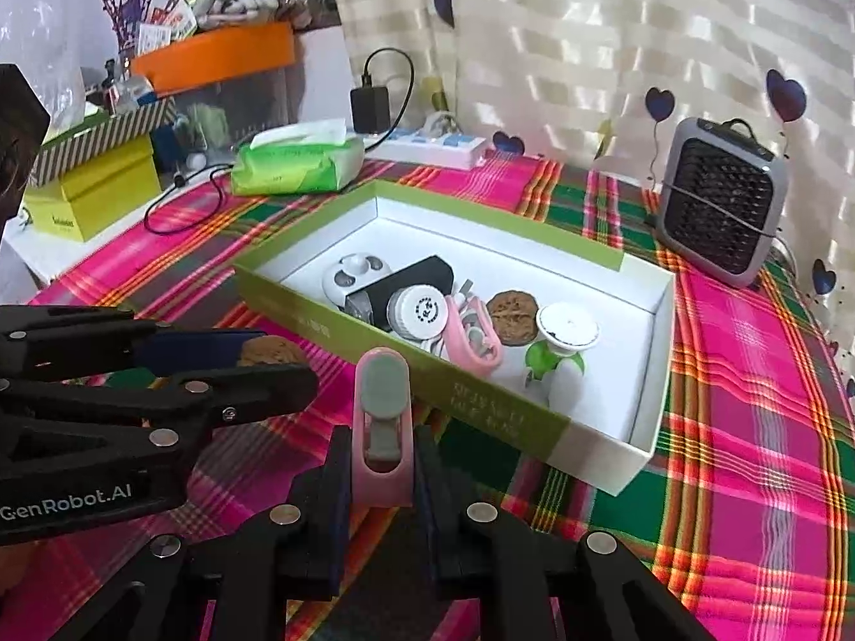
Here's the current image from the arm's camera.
direction to move the pink holder @ (374, 488) to reach the white lid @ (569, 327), left or right: right
In distance from the camera, the pink holder @ (374, 488) compared with the white lid is closer.
The box @ (494, 249) is the target; the vertical direction the pink holder @ (374, 488) needs to travel in the image is up.
In distance from the camera, the pink holder @ (374, 488) compared with the box @ (494, 249) is closer.
Considering only the image's vertical axis, the way the white lid lies from the pink holder @ (374, 488) is up.
